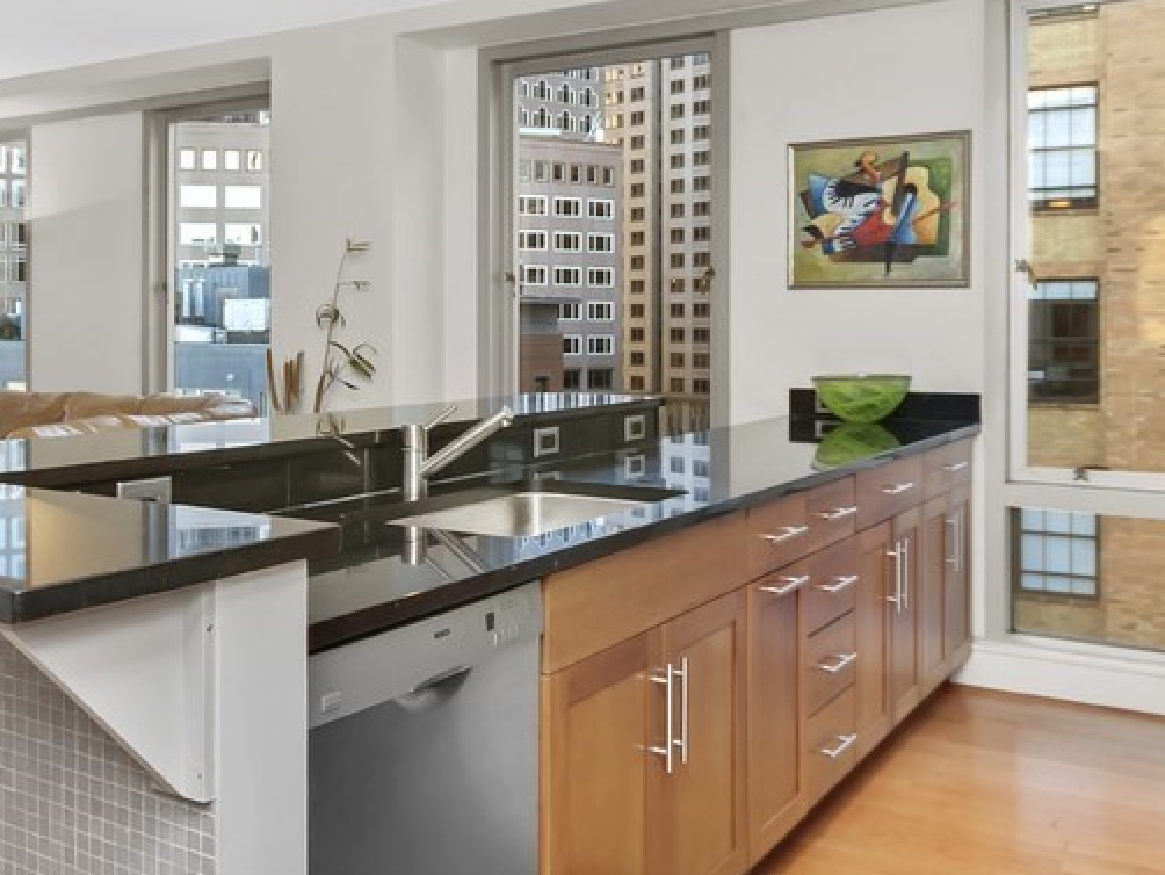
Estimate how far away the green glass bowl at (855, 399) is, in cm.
441.4
